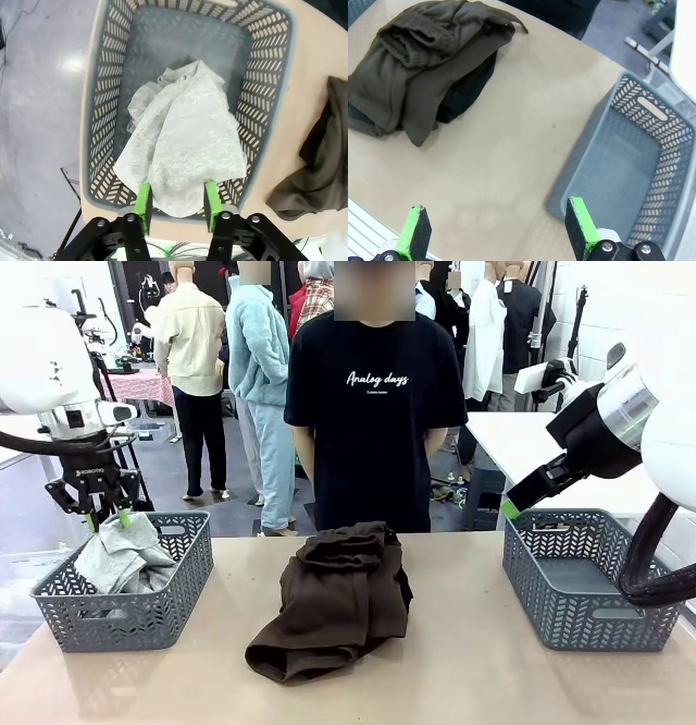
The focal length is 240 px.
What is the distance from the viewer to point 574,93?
545 millimetres

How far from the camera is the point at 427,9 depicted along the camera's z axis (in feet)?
1.274

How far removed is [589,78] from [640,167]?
24.2 cm

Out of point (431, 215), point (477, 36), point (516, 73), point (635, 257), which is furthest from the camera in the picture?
point (516, 73)

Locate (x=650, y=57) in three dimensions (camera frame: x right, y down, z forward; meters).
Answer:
(1.079, -0.618, 1.801)

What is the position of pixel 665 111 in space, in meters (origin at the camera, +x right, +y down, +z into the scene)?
(0.300, -0.043, 0.452)

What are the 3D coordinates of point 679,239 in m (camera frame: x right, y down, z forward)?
(0.632, 0.421, 0.763)

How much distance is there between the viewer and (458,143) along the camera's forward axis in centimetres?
46.3

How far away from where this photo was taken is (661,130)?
50.7cm

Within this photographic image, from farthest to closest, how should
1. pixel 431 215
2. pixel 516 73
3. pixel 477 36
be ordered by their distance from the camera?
pixel 516 73
pixel 477 36
pixel 431 215

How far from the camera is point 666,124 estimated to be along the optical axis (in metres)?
0.484

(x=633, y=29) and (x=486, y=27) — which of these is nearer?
(x=486, y=27)

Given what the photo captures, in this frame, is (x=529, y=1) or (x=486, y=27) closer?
(x=486, y=27)

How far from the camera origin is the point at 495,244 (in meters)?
0.418

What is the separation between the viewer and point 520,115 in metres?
0.505

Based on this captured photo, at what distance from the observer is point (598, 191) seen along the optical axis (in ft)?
1.573

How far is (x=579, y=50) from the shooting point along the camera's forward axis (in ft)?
1.937

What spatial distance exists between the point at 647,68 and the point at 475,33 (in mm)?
1805

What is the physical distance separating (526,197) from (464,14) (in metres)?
0.364

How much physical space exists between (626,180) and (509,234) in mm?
276

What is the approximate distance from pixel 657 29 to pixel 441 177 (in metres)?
2.237

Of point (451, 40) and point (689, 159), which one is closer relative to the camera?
point (451, 40)

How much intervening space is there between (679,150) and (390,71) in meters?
0.595
